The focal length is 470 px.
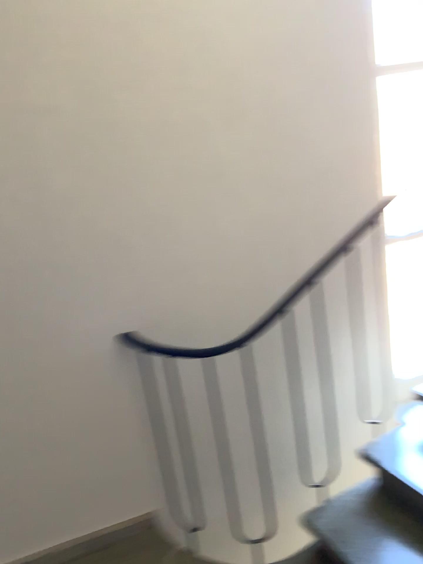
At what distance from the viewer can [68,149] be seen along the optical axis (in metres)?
1.69

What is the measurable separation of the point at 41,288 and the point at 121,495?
0.99m

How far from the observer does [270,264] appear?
6.76 ft

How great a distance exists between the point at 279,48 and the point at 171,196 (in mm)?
727

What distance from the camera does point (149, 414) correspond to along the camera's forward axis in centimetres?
202

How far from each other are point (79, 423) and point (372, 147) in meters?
1.75

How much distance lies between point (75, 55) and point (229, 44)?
0.58 meters

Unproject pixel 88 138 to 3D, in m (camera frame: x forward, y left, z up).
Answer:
(1.71, 0.44, 0.50)

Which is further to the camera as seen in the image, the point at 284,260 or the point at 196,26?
the point at 284,260

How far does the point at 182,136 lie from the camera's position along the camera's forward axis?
182 centimetres

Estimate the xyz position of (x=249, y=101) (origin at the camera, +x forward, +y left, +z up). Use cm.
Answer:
(187, -15, 69)

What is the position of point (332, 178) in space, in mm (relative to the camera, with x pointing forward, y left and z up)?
(2076, -539, 430)

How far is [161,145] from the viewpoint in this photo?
1.80m

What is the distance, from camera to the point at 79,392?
1892mm

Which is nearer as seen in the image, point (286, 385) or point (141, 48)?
point (141, 48)

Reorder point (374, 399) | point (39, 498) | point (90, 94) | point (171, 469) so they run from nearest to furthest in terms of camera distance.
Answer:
point (90, 94) → point (39, 498) → point (171, 469) → point (374, 399)

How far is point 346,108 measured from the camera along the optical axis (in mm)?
2025

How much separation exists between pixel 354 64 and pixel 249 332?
1.23 meters

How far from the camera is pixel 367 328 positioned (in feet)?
7.62

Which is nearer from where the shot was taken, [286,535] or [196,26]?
[196,26]

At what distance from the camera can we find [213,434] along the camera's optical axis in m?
2.14

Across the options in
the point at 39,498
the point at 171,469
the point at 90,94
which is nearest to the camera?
the point at 90,94

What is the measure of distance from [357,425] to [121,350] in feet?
4.23
